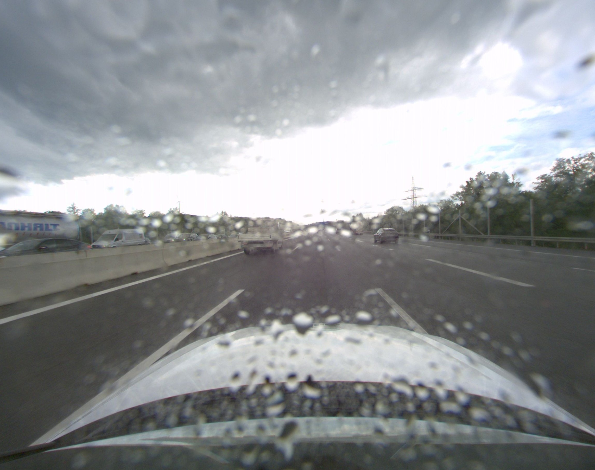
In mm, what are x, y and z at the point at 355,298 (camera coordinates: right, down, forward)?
(1294, 1379, 5525)

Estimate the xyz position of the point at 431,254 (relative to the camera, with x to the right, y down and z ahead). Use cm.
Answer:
(810, 113, 1460)

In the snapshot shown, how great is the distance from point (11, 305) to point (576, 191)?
60.9m

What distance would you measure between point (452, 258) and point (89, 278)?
14680mm

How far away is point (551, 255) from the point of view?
12.3 m

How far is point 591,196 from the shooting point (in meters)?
33.9

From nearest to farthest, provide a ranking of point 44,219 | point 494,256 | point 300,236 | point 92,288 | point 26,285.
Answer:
point 26,285 < point 92,288 < point 494,256 < point 44,219 < point 300,236

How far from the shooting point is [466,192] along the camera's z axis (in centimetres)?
6318

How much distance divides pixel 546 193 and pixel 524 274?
48.8 meters

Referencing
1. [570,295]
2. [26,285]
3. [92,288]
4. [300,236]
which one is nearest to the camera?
[570,295]

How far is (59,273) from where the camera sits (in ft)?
23.9

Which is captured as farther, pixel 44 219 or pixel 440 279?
pixel 44 219

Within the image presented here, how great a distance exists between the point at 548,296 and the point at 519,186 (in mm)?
86093

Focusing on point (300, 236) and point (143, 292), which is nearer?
point (143, 292)

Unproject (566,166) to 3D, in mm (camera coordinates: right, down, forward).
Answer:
(43258, -10872, 37013)

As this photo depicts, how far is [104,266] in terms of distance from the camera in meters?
8.71

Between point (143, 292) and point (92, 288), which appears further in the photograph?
point (92, 288)

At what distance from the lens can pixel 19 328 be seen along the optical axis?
15.3 feet

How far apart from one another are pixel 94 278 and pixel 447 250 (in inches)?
735

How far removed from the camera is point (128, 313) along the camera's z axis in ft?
16.7

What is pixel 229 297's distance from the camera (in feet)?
19.5

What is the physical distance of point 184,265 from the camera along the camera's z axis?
12.3 metres

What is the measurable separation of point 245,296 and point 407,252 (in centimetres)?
1325
